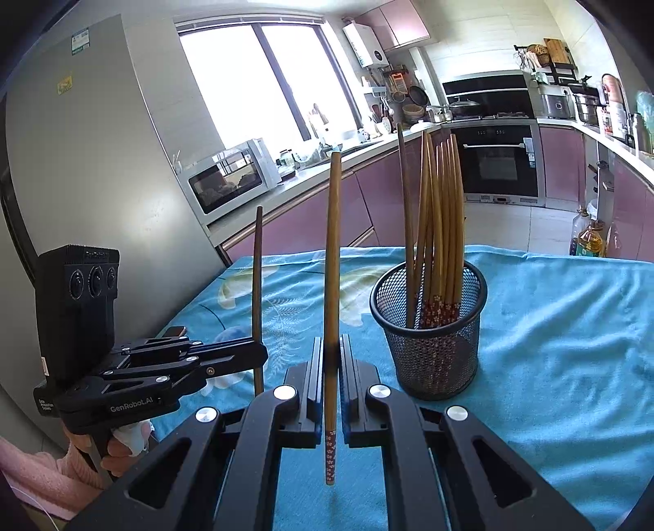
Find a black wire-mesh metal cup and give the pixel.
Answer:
[429, 346]

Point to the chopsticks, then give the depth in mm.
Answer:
(440, 229), 185 mm

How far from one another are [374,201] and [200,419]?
4.361 ft

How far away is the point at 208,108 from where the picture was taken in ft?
3.503

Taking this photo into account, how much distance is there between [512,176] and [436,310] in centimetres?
228.1

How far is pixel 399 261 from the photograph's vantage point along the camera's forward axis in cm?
38.6

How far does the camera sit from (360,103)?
76.02 inches

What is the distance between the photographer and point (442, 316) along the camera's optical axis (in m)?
0.189

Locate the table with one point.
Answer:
[571, 346]

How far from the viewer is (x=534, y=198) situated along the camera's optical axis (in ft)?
5.093

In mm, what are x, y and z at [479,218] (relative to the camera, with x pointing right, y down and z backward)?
(1262, -538, -1785)

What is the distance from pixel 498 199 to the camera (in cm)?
184.1

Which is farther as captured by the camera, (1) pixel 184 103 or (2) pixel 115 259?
(1) pixel 184 103

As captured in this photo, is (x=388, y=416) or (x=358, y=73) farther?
(x=358, y=73)

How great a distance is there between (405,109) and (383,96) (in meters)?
0.352

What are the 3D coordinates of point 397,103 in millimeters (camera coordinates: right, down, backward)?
(734, -1905, -2088)

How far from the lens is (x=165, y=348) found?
0.504ft

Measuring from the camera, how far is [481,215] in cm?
182.0

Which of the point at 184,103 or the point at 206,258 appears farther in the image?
the point at 184,103

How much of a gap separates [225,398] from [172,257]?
45.5 centimetres
